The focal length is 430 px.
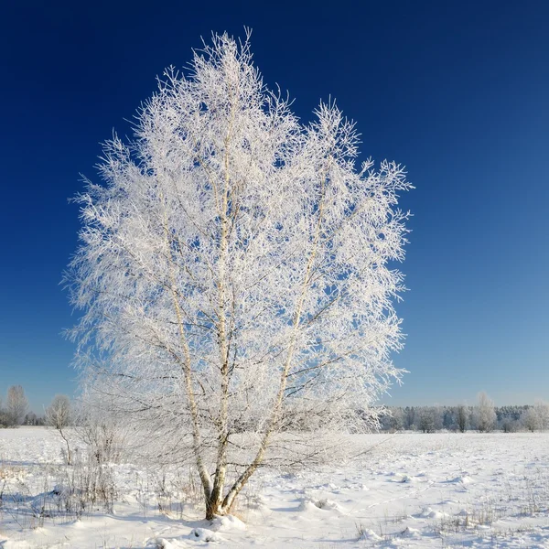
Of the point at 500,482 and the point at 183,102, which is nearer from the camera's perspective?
the point at 183,102

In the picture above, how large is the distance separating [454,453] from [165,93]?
24.8 meters

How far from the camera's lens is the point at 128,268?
21.5 ft

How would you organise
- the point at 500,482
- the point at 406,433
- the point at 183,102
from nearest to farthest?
the point at 183,102, the point at 500,482, the point at 406,433

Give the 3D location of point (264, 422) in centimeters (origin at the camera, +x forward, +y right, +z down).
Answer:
(628, -14, 216)

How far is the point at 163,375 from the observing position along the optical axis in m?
6.28

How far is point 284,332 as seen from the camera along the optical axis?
6059mm

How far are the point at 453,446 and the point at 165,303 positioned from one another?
97.4ft

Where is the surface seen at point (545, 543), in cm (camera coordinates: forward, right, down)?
(524, 331, 328)

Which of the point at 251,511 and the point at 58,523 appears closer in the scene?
the point at 58,523

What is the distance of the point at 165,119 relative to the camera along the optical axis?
7.11m

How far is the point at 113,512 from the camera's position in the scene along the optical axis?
6852 mm

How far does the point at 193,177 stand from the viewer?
7207mm

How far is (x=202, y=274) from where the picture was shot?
21.2ft

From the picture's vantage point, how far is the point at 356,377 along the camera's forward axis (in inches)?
255

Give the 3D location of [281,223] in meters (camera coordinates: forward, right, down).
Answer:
(6.94, 0.11, -0.82)

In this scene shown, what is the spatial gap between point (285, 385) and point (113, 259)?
322cm

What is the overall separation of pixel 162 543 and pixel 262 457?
6.16ft

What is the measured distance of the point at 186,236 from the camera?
22.8ft

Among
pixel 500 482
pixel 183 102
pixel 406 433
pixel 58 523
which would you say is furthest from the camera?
pixel 406 433

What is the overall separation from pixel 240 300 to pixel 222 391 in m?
1.30

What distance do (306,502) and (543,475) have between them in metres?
9.98
